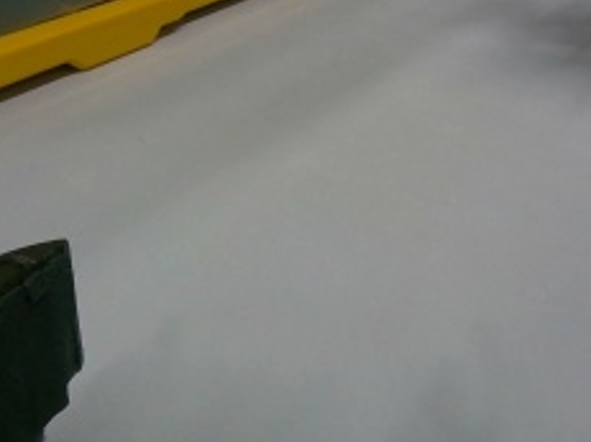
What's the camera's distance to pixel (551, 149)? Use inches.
I'd say 10.9 in.
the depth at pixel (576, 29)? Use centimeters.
It's 40.2 cm away.
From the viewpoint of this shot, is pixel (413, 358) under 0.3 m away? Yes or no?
yes
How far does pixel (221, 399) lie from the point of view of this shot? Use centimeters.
Depth: 15.9 cm.
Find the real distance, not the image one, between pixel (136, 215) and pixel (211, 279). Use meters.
Best guess: 0.045 m.
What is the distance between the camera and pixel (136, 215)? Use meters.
0.216 m, roughly.
